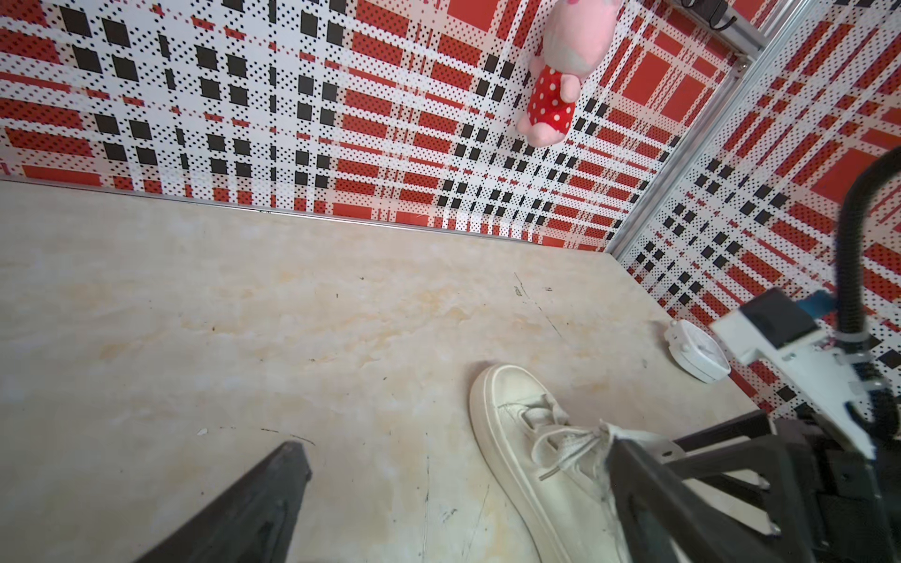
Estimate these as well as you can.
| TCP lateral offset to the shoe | 7.9 cm right |
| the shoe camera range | 27.3 cm |
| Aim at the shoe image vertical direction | down |
